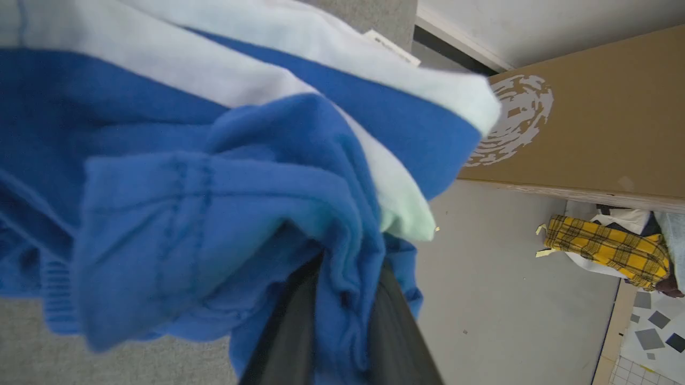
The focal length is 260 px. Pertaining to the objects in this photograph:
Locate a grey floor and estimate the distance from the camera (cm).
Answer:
[498,299], 76.1 cm

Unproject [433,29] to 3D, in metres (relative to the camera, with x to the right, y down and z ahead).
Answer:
(0.177, -0.308, 0.496)

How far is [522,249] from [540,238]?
0.314 ft

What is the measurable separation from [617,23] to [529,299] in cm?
76.2

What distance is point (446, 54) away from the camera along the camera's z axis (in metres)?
0.55

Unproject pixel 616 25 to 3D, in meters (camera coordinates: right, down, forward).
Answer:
(0.466, -0.280, 0.415)

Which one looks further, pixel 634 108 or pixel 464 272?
pixel 464 272

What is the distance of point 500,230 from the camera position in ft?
2.42

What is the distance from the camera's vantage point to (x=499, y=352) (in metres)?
0.78

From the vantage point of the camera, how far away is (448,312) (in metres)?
0.69

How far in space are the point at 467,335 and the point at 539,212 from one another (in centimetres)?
43.6

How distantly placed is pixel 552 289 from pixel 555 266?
8.1 centimetres

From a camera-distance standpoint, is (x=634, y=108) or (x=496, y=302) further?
(x=496, y=302)

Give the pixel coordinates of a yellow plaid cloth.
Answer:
(604, 249)

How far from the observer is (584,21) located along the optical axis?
423 mm

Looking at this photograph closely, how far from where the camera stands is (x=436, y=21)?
0.49 m

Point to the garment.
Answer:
[203, 176]

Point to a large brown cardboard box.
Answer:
(588, 123)

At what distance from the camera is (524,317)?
0.82 metres

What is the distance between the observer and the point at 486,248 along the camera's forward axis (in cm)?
72.0
